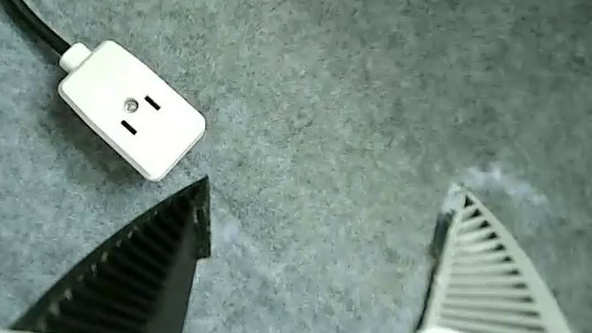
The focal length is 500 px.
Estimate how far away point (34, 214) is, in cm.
19.2
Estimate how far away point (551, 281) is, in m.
0.23
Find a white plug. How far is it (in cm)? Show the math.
Location: (115, 92)
Edge pixels: (67, 50), (183, 155)
Apparent size = √((183 − 67)² + (155 − 50)²) = 156 px
Physical size ≈ 5.8 cm
Depth = focal length × physical size / apparent size = 500 × 5.8 / 156 = 18.6 cm
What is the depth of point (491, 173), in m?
0.23
